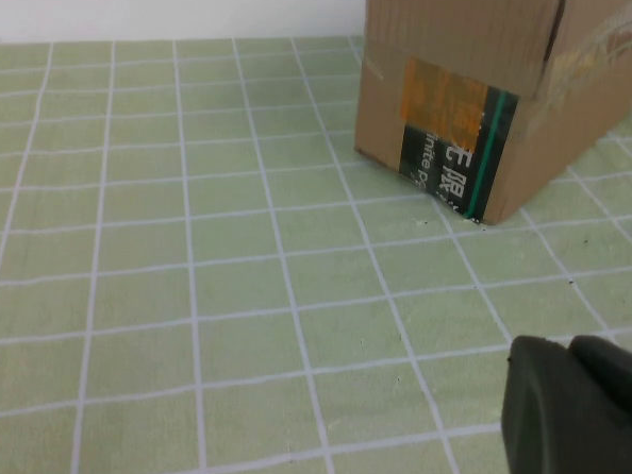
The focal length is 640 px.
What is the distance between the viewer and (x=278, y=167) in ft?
1.338

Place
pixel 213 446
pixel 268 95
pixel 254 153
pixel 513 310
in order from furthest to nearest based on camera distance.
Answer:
pixel 268 95, pixel 254 153, pixel 513 310, pixel 213 446

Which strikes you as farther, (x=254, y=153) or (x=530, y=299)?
(x=254, y=153)

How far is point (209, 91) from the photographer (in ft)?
1.574

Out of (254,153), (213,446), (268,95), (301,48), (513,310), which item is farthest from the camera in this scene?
(301,48)

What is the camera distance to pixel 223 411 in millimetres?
268

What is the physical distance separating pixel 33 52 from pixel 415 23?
0.336 m

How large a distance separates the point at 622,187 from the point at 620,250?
6.3 cm

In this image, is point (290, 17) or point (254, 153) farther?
point (290, 17)

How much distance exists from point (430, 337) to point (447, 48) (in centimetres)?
14.4

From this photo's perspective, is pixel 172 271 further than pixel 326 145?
No

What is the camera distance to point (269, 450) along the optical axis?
0.835ft

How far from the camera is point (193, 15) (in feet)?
1.767

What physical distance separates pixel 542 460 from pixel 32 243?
328 millimetres

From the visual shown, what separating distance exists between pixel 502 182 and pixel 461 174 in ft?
0.082

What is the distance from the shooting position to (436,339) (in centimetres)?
30.1

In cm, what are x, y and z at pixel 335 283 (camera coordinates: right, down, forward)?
(1.0, 2.4, 32.8)

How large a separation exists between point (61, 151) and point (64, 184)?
38 millimetres

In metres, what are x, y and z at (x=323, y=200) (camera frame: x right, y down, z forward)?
(0.005, -0.022, 0.383)

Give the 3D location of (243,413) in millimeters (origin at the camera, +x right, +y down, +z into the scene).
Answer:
(-30, 74, 267)

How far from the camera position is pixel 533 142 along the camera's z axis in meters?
0.334

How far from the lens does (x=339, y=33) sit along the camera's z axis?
0.564 metres

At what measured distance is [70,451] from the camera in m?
0.252
